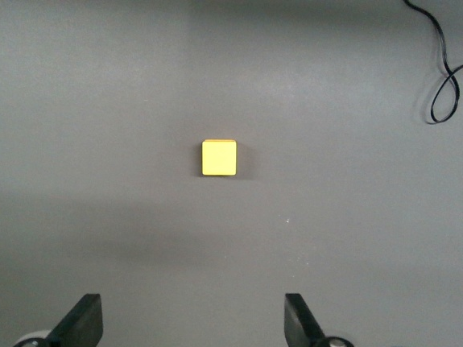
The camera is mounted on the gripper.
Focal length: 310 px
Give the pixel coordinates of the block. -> (219, 158)
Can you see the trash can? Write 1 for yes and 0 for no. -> 0
